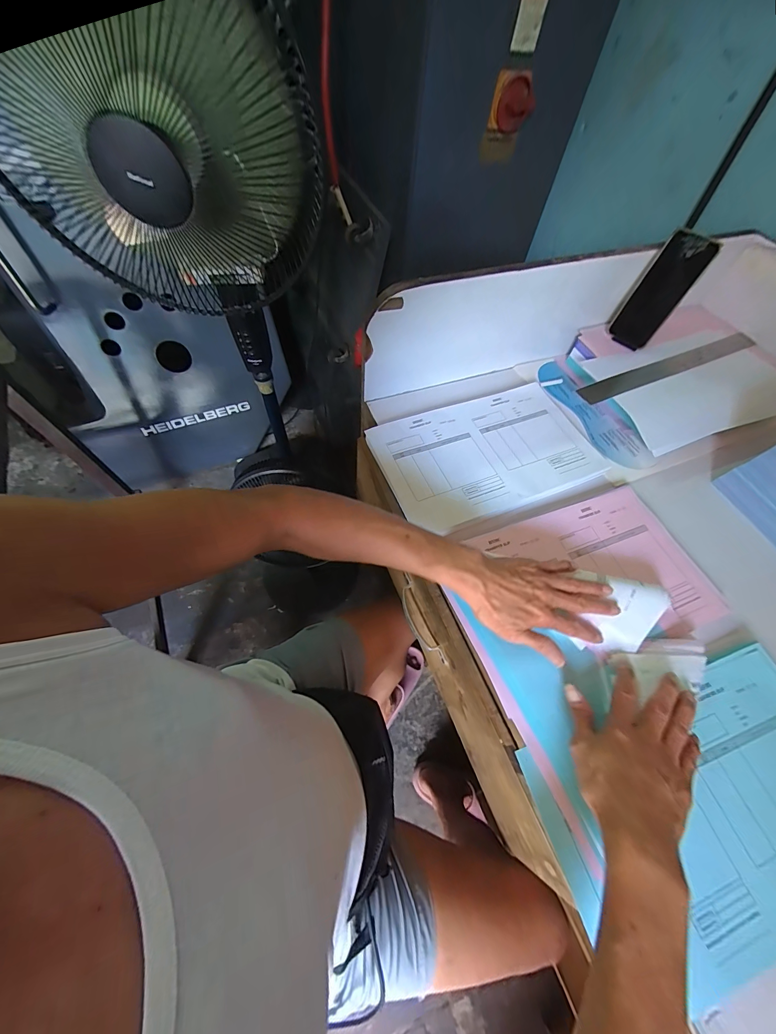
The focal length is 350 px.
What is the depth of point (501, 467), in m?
0.574
